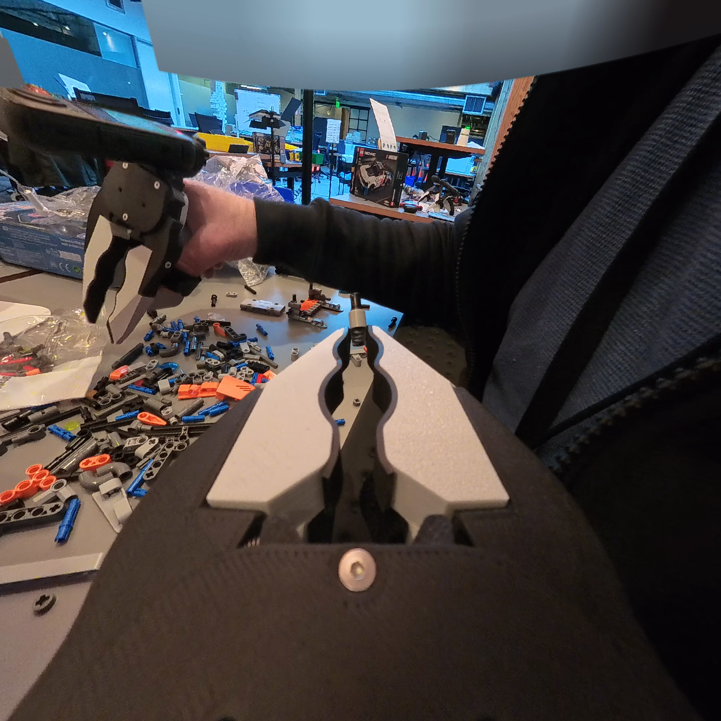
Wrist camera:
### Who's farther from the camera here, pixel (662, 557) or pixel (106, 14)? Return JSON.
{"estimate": "pixel (106, 14)"}

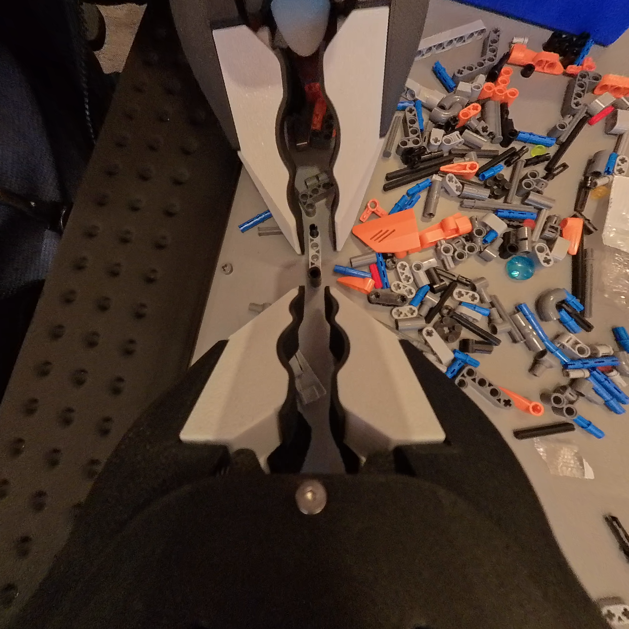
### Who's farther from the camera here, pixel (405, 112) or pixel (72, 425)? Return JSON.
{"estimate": "pixel (405, 112)"}

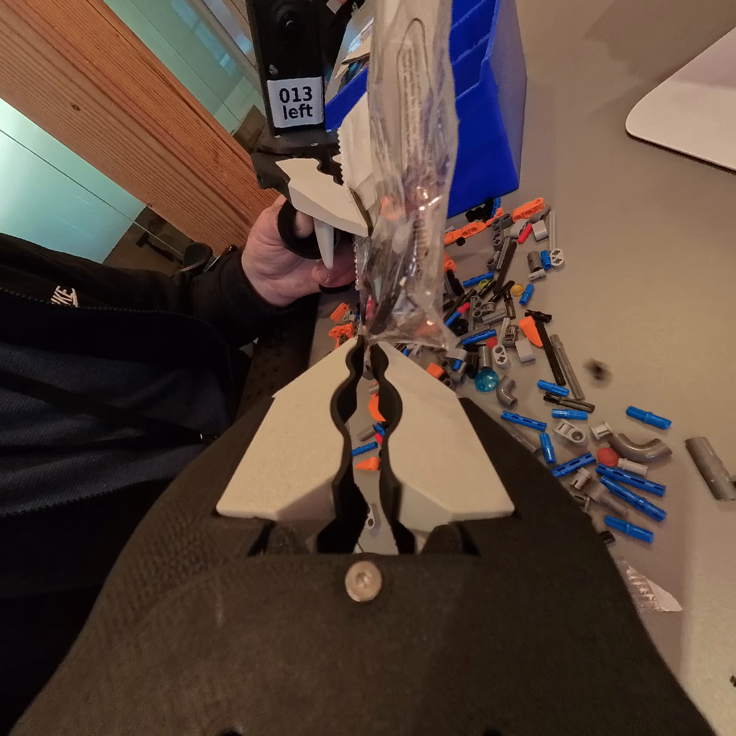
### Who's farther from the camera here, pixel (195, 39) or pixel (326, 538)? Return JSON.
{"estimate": "pixel (195, 39)"}

